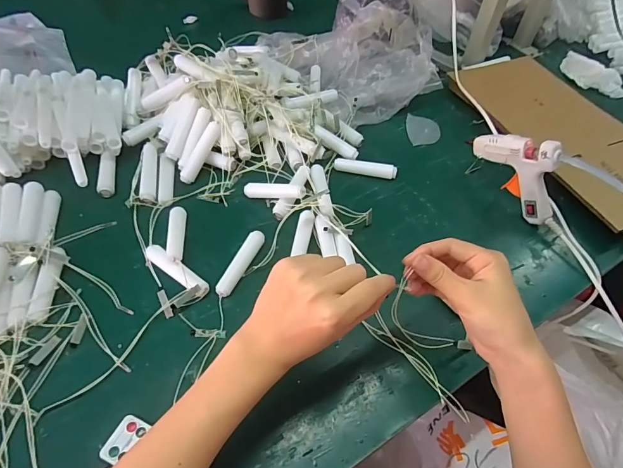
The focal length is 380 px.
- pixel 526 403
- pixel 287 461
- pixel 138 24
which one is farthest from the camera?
pixel 138 24

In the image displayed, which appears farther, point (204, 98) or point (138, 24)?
point (138, 24)

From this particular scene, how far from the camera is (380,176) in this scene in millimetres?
557

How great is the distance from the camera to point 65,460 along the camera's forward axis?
33.0cm

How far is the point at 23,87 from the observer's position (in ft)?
1.848

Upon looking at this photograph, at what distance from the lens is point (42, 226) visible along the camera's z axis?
473mm

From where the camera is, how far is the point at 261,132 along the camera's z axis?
0.580 meters

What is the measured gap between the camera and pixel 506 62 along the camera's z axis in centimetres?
77.1

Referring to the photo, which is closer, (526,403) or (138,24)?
(526,403)

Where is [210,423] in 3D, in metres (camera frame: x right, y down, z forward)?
(-0.069, 0.132, 0.261)

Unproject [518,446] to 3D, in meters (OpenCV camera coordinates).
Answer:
(0.167, 0.171, 0.287)

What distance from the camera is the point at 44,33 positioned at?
0.687 m

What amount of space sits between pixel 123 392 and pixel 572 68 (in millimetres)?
972

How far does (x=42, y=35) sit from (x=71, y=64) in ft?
0.189

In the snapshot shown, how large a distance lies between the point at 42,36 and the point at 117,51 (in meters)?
0.111

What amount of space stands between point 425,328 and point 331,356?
0.372 ft

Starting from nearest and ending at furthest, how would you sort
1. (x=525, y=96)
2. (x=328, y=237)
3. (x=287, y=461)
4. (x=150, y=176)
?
(x=287, y=461) < (x=328, y=237) < (x=150, y=176) < (x=525, y=96)

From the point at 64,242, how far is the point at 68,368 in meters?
0.162

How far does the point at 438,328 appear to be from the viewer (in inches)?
16.21

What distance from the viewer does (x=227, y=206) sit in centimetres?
52.0

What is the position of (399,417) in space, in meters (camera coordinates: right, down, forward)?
(0.085, 0.177, 0.352)

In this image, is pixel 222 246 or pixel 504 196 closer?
pixel 222 246

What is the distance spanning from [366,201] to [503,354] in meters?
0.298
